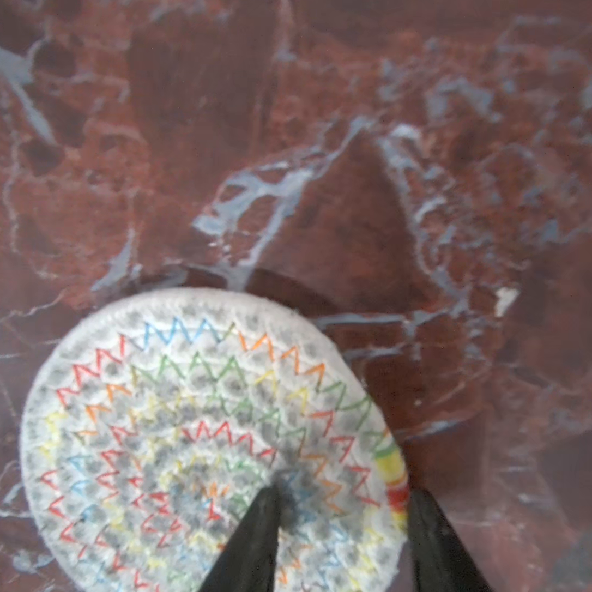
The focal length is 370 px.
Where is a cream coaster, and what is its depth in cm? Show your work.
Location: (194, 397)
Edges: (20, 452), (400, 454)
Span in the image = √((400 − 20)² + (454 − 452)²) = 380 px
Actual span ≈ 10.0 cm
Distance from the camera = focal length × actual span / span in the image = 370 × 10.0 / 380 = 9.7 cm
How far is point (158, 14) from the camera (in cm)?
7.8
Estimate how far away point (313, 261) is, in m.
0.09
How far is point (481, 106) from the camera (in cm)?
7.5
